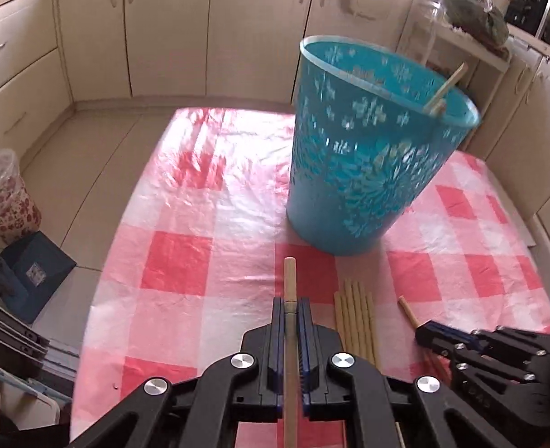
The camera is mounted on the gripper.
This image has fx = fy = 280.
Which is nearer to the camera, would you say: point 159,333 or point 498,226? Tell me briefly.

The nearer one is point 159,333.

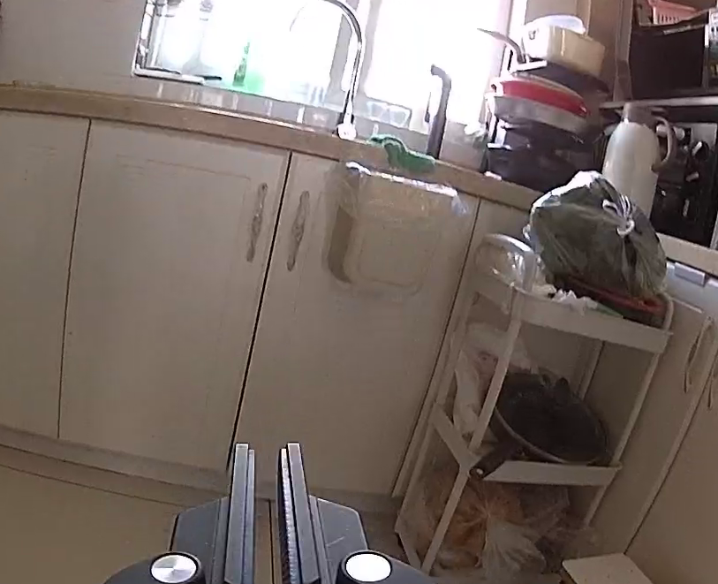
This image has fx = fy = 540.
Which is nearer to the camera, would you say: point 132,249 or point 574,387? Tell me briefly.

The nearer one is point 132,249.

